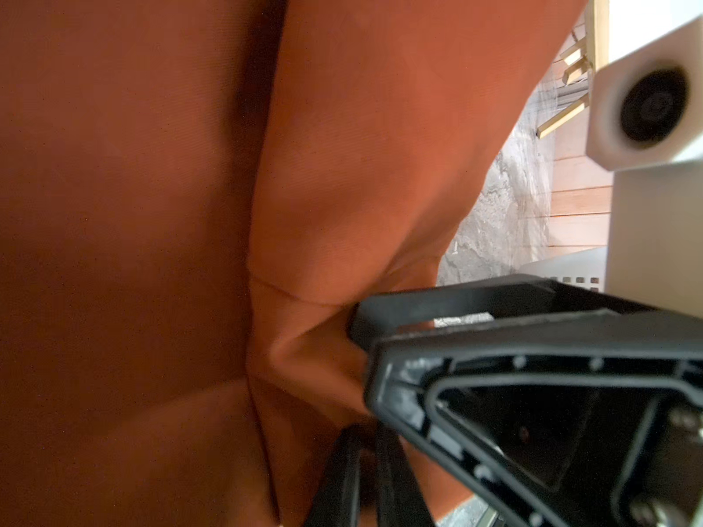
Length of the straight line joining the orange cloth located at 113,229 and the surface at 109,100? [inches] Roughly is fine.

1 in

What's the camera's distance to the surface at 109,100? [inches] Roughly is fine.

2 in

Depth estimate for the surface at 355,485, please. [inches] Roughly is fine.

3 in

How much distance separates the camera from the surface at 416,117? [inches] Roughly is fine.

3 in

